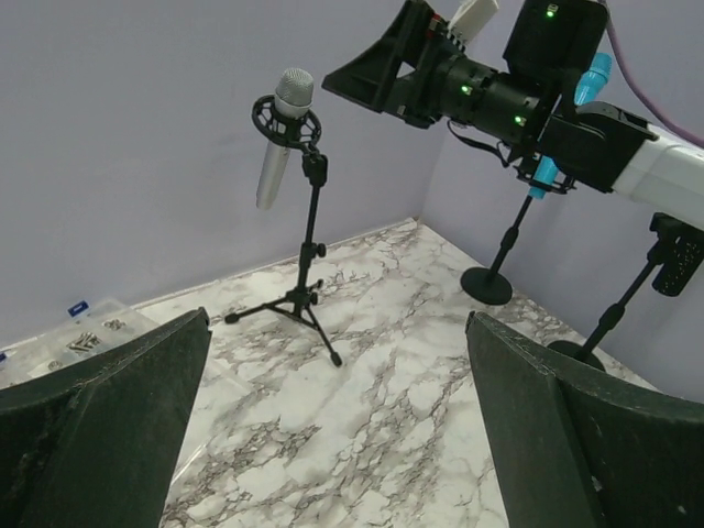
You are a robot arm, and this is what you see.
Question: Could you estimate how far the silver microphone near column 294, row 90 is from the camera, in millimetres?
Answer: 526 millimetres.

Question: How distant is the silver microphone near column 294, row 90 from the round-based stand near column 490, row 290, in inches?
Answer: 22.5 inches.

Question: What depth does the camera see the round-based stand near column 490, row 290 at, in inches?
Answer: 35.0 inches.

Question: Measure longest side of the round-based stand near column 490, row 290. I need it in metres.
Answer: 0.109 metres.

